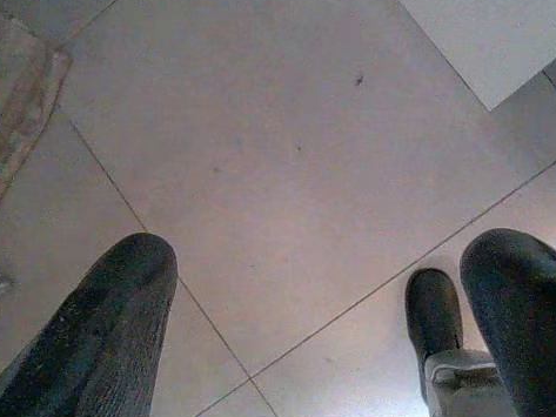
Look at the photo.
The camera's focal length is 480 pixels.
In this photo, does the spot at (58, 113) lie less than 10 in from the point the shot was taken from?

no

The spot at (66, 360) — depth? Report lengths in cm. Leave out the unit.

6.2

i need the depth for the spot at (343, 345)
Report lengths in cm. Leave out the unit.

64.4

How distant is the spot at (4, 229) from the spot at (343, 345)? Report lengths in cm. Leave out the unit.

54.8

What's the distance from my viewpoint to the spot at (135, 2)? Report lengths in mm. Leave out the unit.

726

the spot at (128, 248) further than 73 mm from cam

yes

